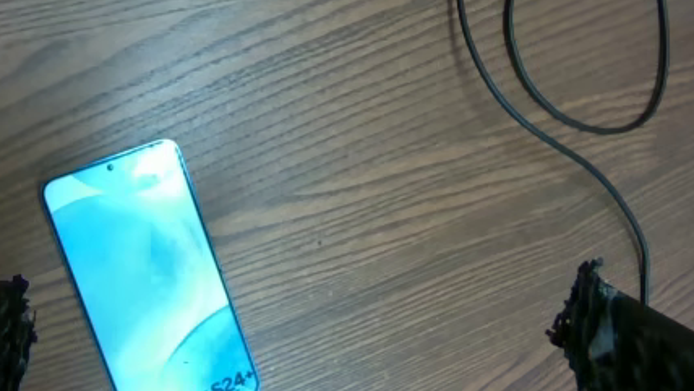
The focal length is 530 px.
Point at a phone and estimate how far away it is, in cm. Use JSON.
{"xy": [124, 211], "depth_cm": 28.3}
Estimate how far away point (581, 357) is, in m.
0.091
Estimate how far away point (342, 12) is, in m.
0.336
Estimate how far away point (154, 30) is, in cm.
29.9
